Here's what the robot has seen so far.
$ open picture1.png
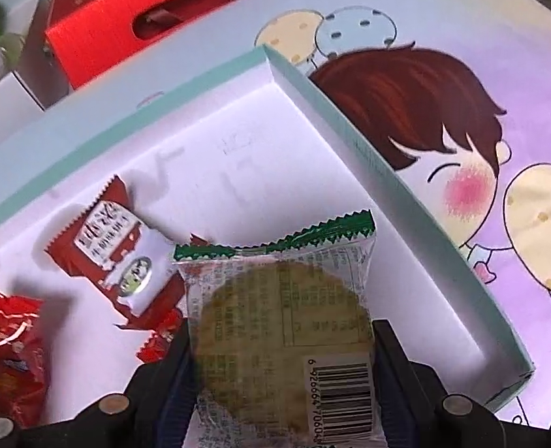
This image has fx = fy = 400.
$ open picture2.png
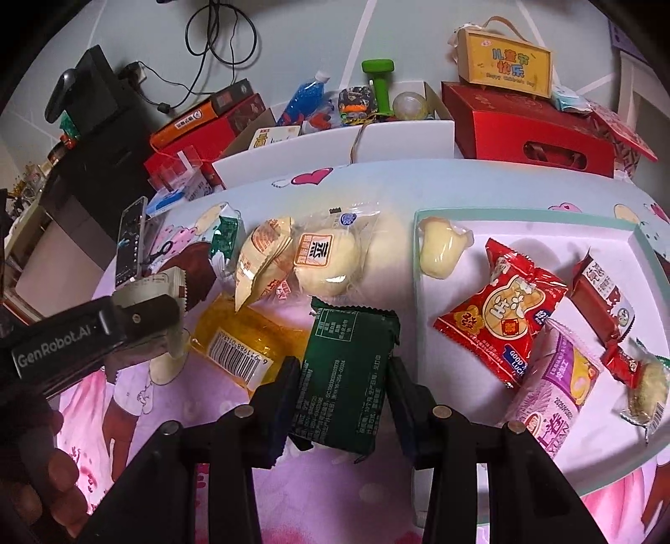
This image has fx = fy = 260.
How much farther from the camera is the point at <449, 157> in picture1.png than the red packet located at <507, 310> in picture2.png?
0.054m.
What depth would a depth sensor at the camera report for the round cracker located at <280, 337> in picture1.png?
About 0.106m.
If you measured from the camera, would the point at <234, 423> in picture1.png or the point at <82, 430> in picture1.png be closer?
The point at <82, 430> in picture1.png.
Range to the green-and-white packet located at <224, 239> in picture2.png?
About 0.216m.
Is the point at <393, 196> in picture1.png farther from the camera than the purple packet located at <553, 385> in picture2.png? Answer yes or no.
Yes.
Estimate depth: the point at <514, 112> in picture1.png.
About 0.186m.
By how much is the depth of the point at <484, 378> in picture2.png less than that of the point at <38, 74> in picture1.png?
0.239m.
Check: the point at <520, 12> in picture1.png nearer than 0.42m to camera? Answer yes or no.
Yes.
